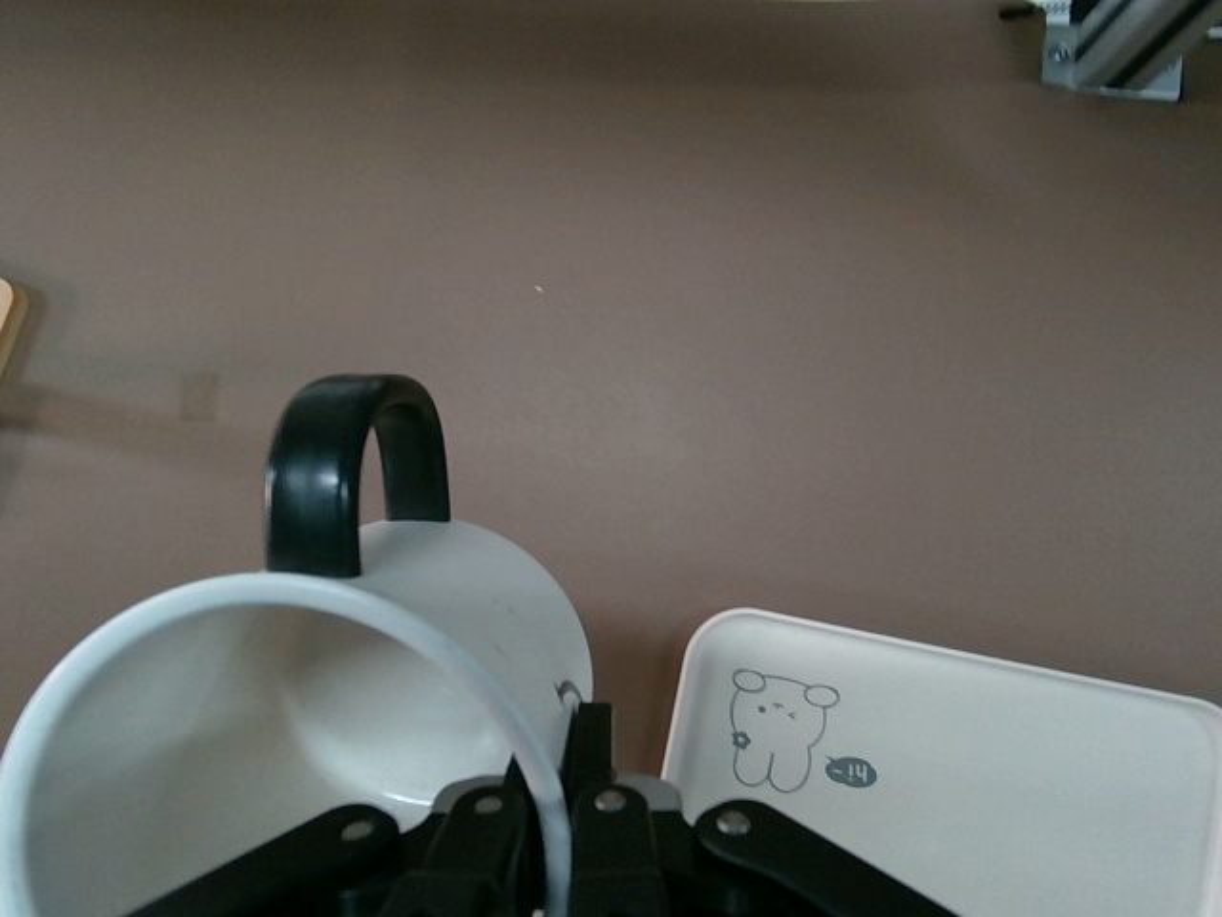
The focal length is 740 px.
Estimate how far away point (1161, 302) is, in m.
0.42
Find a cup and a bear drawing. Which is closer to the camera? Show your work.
Cup: at (243, 717), depth ≈ 16.6 cm
Bear drawing: at (778, 715), depth ≈ 41.3 cm
Compare the depths: 16.6 < 41.3
Closer: cup
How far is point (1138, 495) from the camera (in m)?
0.41
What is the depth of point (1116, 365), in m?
0.42
